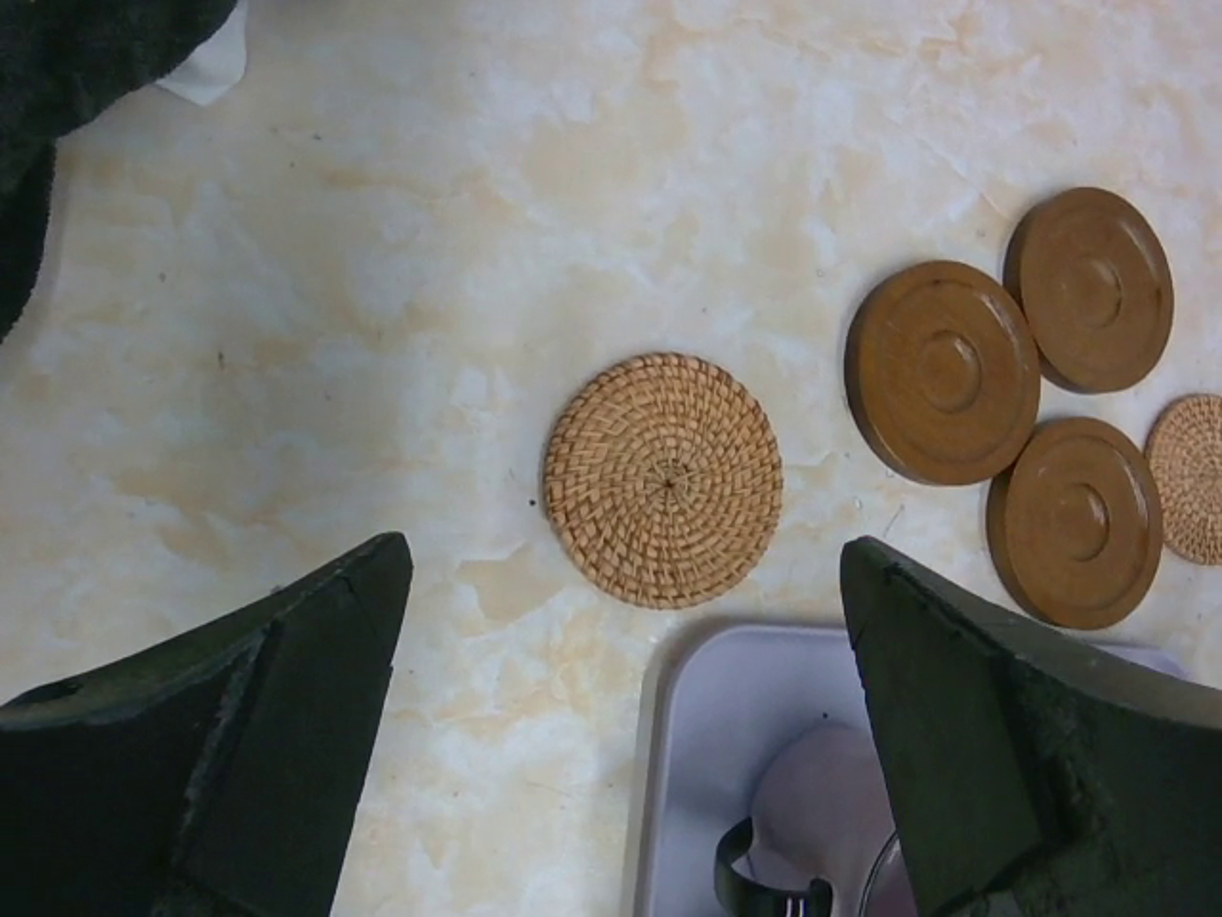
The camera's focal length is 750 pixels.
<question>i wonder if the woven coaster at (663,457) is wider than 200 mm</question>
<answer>No</answer>
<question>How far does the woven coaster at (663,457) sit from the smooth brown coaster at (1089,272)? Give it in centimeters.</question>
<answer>About 26.3 cm apart.</answer>
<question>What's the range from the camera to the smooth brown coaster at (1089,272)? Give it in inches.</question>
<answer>That's 15.4 in.</answer>
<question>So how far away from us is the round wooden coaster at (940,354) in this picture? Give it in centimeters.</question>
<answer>35.9 cm or so.</answer>
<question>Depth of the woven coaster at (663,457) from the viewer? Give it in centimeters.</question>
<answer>It's 31.3 cm away.</answer>
